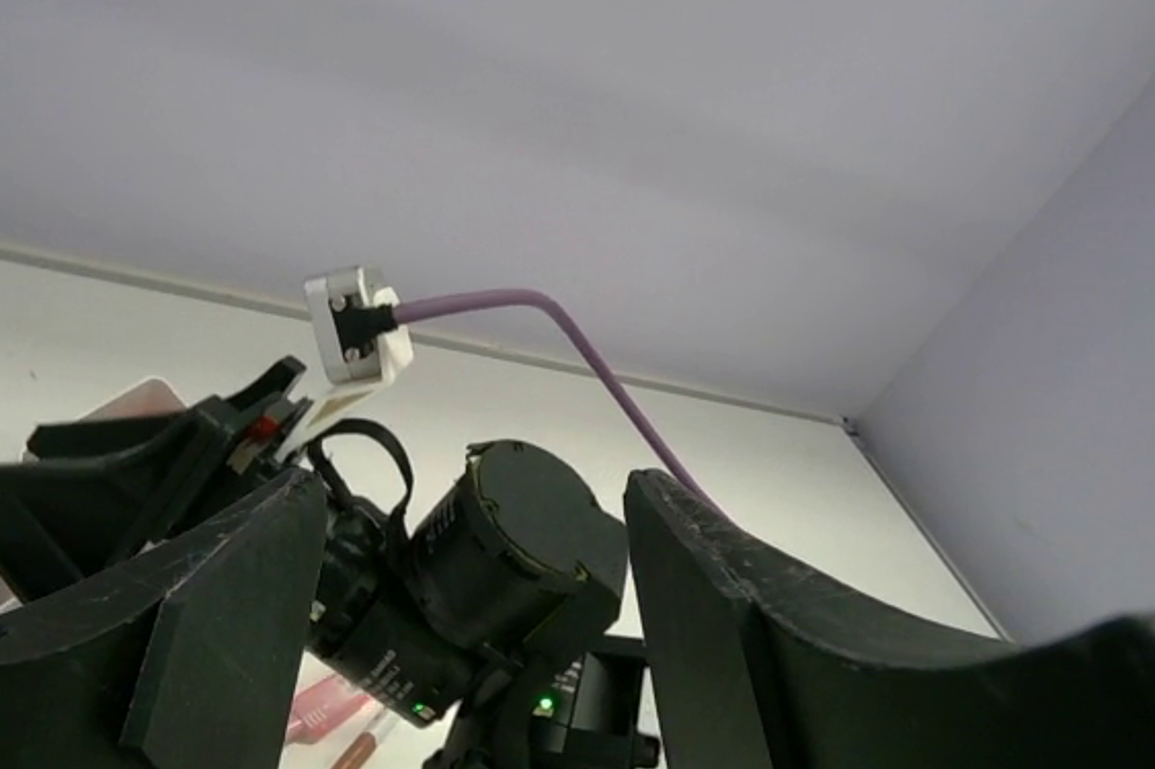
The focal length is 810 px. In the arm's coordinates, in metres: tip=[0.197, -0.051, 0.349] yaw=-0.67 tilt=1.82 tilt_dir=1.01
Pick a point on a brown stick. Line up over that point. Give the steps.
Brown stick: at (355, 755)
Going straight down, the gripper lands: below the image
Gap right in the image ≈ 0.051 m
Gap up in the image ≈ 0.137 m
Image right, in the arm's axes = (cos(yaw), sin(yaw)) = (cos(-0.67), sin(-0.67)) = (0.784, -0.621)
Image up, in the arm's axes = (-sin(yaw), cos(yaw)) = (0.621, 0.784)
Move = gap right * image right + gap up * image up = 0.051 * (0.784, -0.621) + 0.137 * (0.621, 0.784) = (0.125, 0.076) m
New position = tip + move = (0.197, -0.051) + (0.125, 0.076) = (0.322, 0.025) m
Distance to move = sqrt(0.125^2 + 0.076^2) = 0.146 m
Lined up before moving (within 0.02 m)? 0.146 >= 0.02, so no
